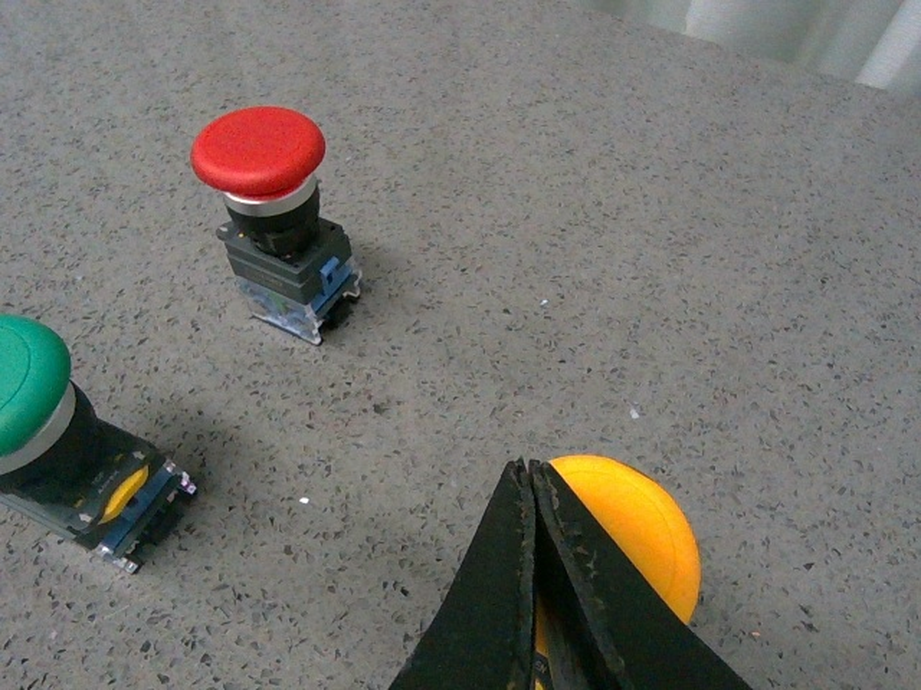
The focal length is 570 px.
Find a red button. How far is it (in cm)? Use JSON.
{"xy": [256, 151], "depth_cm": 16.4}
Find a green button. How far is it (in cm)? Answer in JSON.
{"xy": [33, 351], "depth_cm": 12.4}
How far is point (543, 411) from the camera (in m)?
0.209
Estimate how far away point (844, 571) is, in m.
0.179
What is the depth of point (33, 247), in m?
0.246
